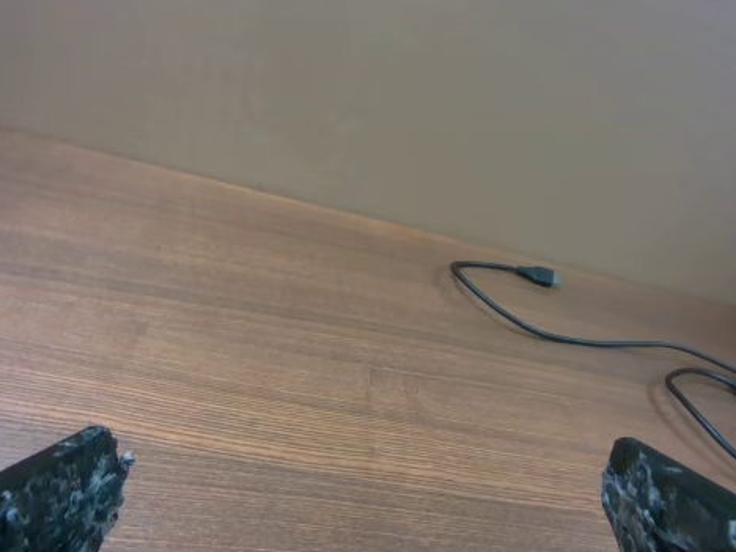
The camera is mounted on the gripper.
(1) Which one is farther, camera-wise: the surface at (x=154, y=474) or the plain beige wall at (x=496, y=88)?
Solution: Of the pair the surface at (x=154, y=474) and the plain beige wall at (x=496, y=88), the one farther out is the plain beige wall at (x=496, y=88).
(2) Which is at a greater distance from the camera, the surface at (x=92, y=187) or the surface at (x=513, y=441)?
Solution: Between the surface at (x=513, y=441) and the surface at (x=92, y=187), the one that lies farther from the camera is the surface at (x=92, y=187).
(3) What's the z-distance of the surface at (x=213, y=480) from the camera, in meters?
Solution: From the lens, the surface at (x=213, y=480) is about 0.274 metres away.
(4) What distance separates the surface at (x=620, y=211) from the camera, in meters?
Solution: The distance from the camera to the surface at (x=620, y=211) comes out to 0.650 metres.
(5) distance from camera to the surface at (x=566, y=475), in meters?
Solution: The scene depth at the surface at (x=566, y=475) is 0.350 metres.
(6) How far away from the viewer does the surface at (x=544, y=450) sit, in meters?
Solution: The distance between the lens and the surface at (x=544, y=450) is 0.365 metres.
